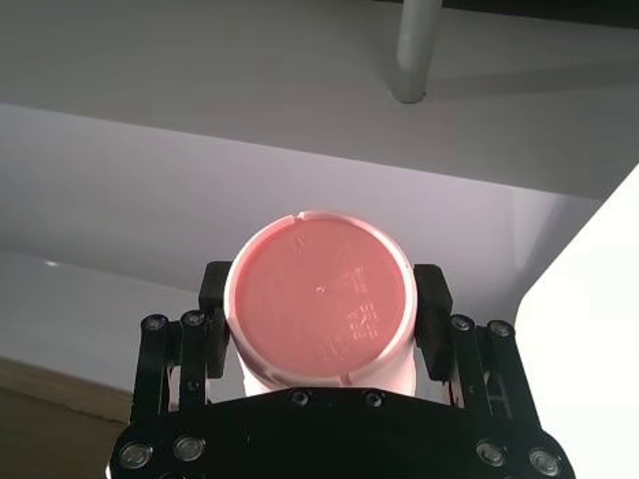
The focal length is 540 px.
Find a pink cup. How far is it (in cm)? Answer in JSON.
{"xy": [320, 290], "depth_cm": 15.3}
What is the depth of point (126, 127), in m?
0.769
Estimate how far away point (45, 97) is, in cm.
80.2
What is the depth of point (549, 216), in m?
0.703
